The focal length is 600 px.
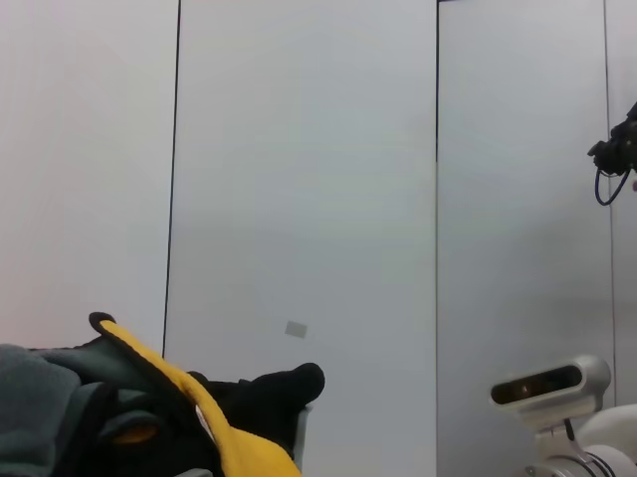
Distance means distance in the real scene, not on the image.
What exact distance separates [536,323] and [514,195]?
12.28 inches

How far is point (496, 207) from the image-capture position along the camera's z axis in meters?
1.48

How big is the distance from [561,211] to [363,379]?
83.2 centimetres

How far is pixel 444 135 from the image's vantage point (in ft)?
5.00

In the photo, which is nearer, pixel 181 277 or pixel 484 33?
pixel 181 277

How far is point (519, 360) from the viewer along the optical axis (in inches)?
56.43

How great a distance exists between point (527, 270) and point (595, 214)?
0.689ft

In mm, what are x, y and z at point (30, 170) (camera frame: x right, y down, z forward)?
(-347, -88, 754)

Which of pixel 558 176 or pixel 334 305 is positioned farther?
pixel 558 176

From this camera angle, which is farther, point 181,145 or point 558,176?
point 558,176

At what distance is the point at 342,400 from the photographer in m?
0.88

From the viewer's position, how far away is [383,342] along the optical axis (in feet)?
2.88

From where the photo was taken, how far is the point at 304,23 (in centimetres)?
93.4

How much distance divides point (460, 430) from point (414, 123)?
836 millimetres

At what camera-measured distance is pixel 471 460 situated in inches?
56.00

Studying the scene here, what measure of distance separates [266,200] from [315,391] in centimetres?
41.0

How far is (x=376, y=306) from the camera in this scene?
0.88 m

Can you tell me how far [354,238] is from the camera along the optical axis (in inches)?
35.27

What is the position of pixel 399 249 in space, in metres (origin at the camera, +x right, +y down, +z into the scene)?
(0.129, 0.012, 0.890)

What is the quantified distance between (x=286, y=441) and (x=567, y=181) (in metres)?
1.17

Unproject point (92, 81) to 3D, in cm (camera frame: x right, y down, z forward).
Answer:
(-29.2, -21.3, 81.3)
